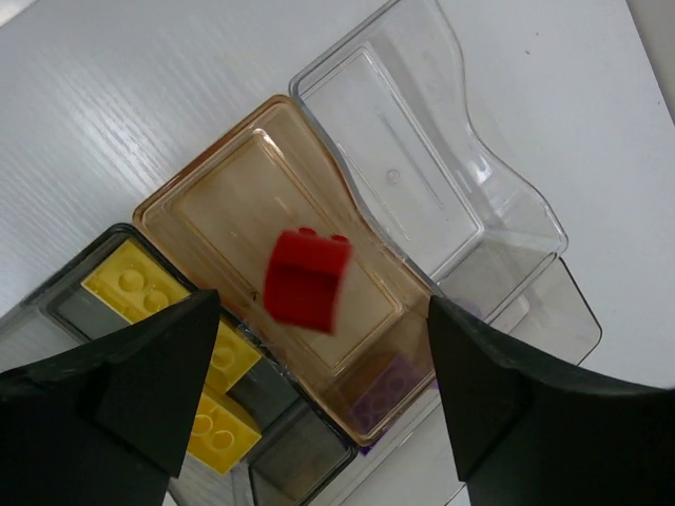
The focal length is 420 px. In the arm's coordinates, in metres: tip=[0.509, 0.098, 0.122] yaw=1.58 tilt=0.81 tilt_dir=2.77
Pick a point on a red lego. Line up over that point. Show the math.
Red lego: pixel (308, 263)
Going straight down, the gripper lands at: (280, 272)
Gap right in the image ≈ 0.015 m
Gap up in the image ≈ 0.005 m
Image right, in the arm's axes = (cos(yaw), sin(yaw)) = (cos(1.58), sin(1.58)) = (-0.009, 1.000)
Image up, in the arm's axes = (-sin(yaw), cos(yaw)) = (-1.000, -0.009)
Move = gap right × image right + gap up × image up = 0.015 × (-0.009, 1.000) + 0.005 × (-1.000, -0.009) = (-0.005, 0.015) m
New position = tip + move = (0.509, 0.098) + (-0.005, 0.015) = (0.504, 0.113) m
Length of the move = √((-0.005)² + 0.015²) = 0.016 m
Lined up before moving (within 0.02 m)? 0.016 < 0.02, so yes
